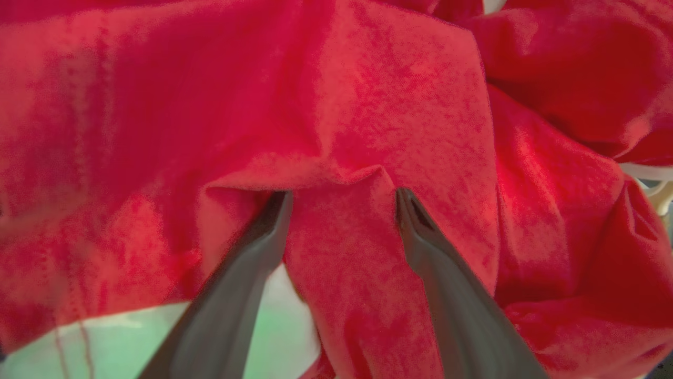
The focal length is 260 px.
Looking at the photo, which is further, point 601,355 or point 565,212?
point 565,212

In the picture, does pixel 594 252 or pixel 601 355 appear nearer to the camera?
pixel 601 355

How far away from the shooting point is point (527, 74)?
109mm

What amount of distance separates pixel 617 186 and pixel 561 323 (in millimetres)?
63

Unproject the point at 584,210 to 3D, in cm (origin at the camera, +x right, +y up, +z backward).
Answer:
(10.9, -1.3, -10.9)

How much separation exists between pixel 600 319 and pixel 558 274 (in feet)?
0.072

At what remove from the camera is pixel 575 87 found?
100 millimetres

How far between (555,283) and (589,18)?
10.8 cm

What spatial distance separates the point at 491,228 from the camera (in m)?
0.107

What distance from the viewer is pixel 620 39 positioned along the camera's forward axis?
8.4 cm

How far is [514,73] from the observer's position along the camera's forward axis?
0.111 m

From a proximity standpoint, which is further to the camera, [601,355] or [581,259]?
[581,259]

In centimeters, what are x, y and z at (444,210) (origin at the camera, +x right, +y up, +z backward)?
(4.4, -1.2, -10.5)

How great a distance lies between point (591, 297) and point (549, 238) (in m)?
0.030

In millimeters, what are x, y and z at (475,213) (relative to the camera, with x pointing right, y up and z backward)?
(56, -14, -105)

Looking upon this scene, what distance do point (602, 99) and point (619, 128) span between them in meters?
0.013

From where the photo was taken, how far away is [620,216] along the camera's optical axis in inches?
4.13

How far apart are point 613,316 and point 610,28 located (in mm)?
106

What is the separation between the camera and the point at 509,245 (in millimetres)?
110

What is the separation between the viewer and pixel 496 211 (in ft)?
0.354

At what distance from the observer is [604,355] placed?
0.087 metres
